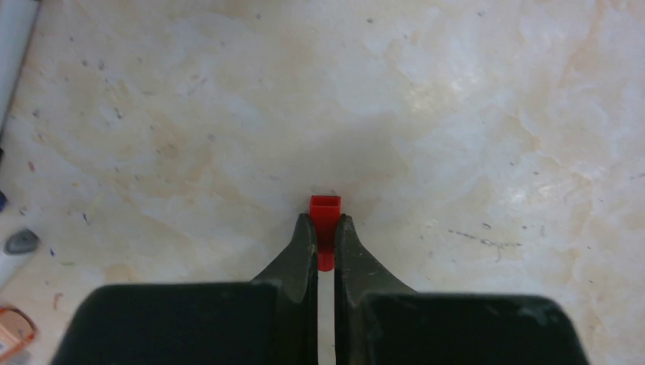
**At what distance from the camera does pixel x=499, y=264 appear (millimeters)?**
It's 150 mm away.

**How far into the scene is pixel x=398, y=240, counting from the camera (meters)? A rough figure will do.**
I'd say 0.15 m.

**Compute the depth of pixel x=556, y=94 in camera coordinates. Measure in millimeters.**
I'd say 123 mm.

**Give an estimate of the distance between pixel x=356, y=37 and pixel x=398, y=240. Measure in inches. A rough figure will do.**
Roughly 4 in in a straight line.

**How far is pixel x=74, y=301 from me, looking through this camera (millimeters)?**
About 192 mm from the camera.

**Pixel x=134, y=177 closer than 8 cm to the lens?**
no

